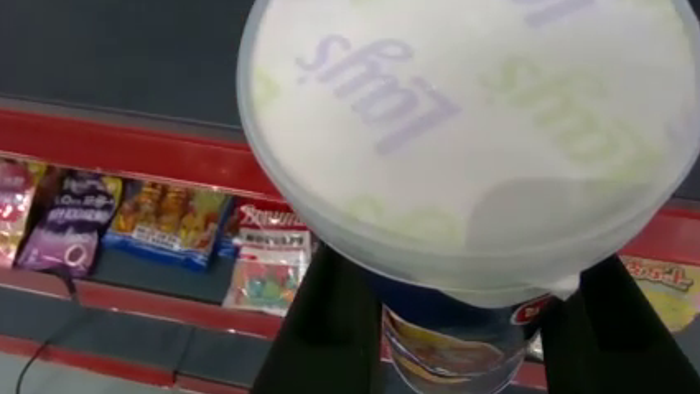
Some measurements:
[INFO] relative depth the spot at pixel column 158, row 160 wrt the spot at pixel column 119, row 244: -41.3 cm
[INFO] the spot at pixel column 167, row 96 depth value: 40.8 cm
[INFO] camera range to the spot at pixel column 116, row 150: 40.7 cm
